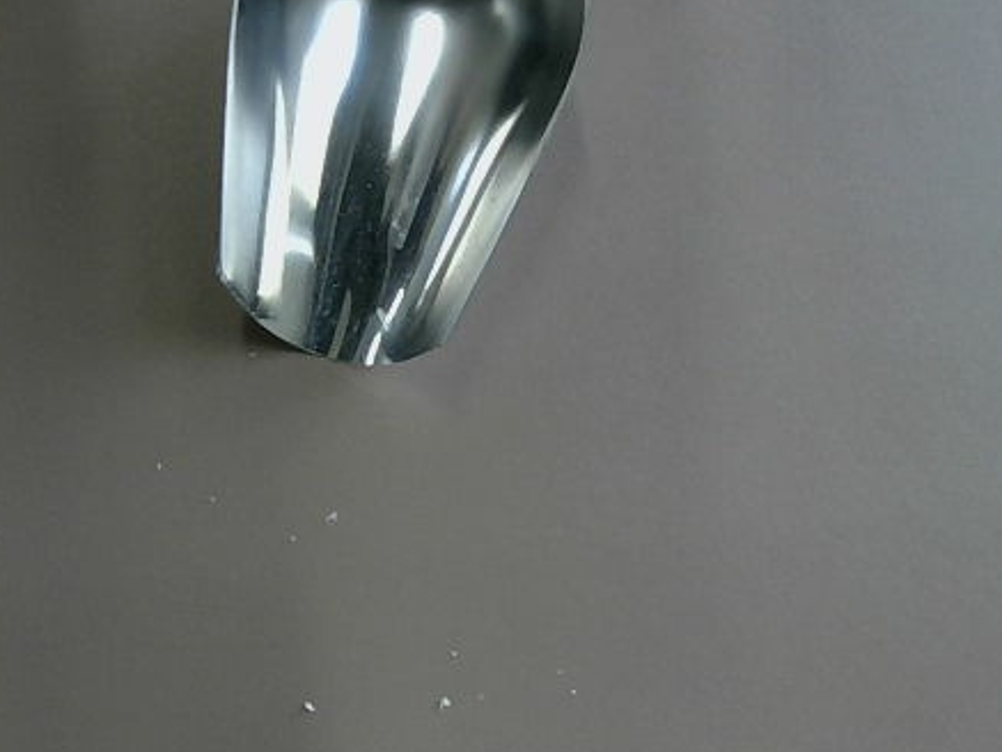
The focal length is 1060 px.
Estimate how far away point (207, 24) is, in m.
0.332
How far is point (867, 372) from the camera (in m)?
0.324
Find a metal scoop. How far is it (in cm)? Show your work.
Position in the image: (409, 10)
Endpoints: (230, 61), (566, 89)
Size in pixels = √((566 - 230)² + (89 - 61)²) = 337 px
Physical size ≈ 9.6 cm
Depth = focal length × physical size / size in pixels = 1060 × 9.6 / 337 = 30.2 cm
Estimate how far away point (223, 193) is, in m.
0.304
